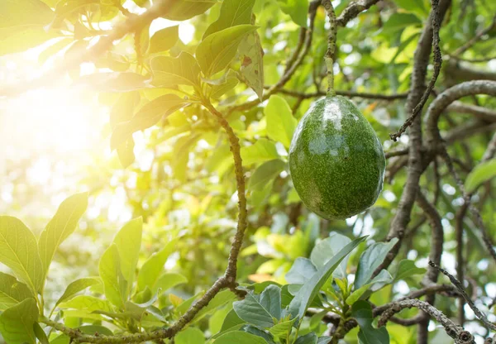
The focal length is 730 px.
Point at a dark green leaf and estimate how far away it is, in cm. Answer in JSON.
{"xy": [318, 281], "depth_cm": 66.7}
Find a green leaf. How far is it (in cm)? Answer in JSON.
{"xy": [61, 227], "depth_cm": 76.2}
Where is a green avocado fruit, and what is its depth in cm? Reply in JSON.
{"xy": [336, 160], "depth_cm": 73.2}
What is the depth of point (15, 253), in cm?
73.8
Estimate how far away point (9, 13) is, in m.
0.75
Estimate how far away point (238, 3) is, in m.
0.74
